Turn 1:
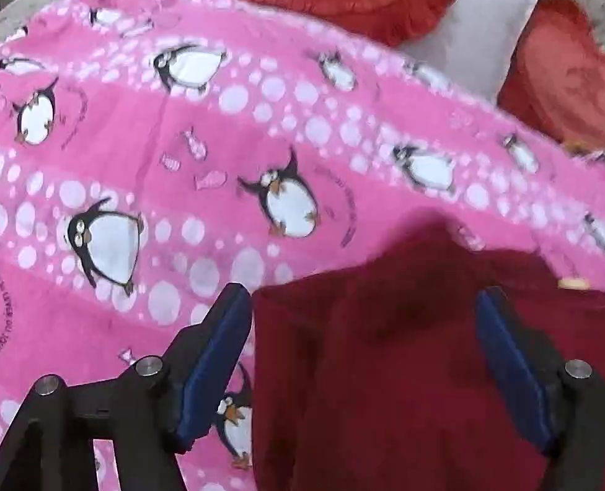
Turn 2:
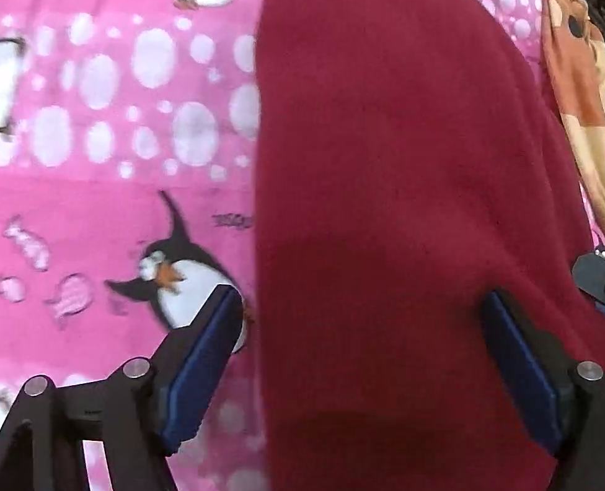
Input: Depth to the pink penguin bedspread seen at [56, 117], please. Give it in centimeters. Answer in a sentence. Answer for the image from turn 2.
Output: Measured from the camera, the pink penguin bedspread seen at [56, 117] is 12.3 centimetres away.
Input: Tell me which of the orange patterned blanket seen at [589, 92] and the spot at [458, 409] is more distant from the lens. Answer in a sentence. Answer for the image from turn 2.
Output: Ranking the orange patterned blanket seen at [589, 92] and the spot at [458, 409] by depth, the farther comes out as the orange patterned blanket seen at [589, 92].
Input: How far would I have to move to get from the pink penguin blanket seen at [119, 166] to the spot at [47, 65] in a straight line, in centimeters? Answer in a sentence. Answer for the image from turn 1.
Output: The estimated distance from the spot at [47, 65] to the pink penguin blanket seen at [119, 166] is 13.0 centimetres.
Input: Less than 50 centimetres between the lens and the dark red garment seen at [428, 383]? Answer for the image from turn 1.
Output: Yep.
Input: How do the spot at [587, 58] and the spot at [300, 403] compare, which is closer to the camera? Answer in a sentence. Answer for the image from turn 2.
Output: Weighing the spot at [587, 58] against the spot at [300, 403] for camera distance, the nearer is the spot at [300, 403].
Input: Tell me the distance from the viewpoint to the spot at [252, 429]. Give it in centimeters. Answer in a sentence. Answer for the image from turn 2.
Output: Looking through the camera, the spot at [252, 429] is about 13.0 centimetres away.
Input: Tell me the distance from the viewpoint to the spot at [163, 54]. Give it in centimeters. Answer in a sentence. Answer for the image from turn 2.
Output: In camera coordinates, the spot at [163, 54] has a depth of 13.1 centimetres.
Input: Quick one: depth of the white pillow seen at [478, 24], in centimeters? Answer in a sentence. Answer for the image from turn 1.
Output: The camera is separated from the white pillow seen at [478, 24] by 52.8 centimetres.
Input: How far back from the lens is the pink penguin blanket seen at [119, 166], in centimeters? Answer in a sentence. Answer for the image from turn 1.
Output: The camera sees the pink penguin blanket seen at [119, 166] at a depth of 20.8 centimetres.
